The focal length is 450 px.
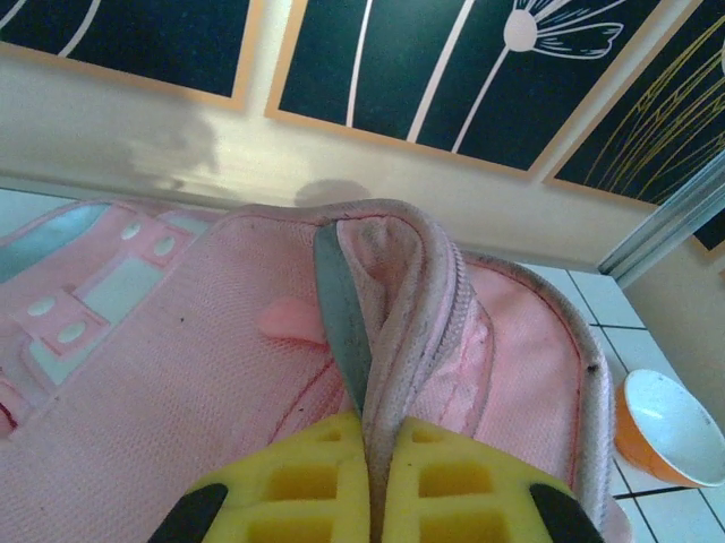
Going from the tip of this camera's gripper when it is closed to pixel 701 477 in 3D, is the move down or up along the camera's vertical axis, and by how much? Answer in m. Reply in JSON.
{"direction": "down", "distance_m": 0.157}

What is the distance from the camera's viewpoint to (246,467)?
69 millimetres

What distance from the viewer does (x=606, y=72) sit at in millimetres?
460

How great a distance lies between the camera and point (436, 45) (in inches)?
16.00

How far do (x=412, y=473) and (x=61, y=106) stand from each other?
0.443 metres

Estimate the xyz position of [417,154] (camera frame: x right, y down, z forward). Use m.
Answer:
(0.063, -0.132, 0.493)

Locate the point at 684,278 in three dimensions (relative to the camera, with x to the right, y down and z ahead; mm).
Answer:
(468, 7, 640)

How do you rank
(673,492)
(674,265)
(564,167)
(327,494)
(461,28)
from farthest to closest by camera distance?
(674,265) > (564,167) > (673,492) > (461,28) > (327,494)

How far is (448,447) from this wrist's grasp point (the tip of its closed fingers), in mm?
23

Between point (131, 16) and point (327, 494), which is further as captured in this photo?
point (131, 16)

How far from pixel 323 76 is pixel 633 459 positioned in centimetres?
47.3

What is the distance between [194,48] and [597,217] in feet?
1.830

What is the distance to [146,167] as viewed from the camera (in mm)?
437

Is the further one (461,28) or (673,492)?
(673,492)

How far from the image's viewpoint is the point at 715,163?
588 millimetres

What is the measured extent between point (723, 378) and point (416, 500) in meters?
0.705

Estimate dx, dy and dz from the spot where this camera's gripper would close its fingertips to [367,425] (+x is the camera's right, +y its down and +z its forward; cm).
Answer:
(0.0, -0.6, -1.2)

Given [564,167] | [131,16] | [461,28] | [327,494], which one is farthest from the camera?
[564,167]

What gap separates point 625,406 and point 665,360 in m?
0.224

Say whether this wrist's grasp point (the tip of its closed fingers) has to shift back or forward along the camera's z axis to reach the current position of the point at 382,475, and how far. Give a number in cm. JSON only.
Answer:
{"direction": "back", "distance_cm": 2.2}

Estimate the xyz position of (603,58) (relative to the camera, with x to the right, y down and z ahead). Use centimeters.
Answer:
(24.4, -21.7, 44.6)

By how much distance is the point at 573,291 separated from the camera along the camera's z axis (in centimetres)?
61.8

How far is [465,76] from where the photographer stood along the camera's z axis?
1.424 feet

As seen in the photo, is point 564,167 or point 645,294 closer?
point 564,167

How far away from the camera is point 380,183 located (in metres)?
0.514

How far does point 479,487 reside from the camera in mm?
67

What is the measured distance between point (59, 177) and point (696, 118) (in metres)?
0.701
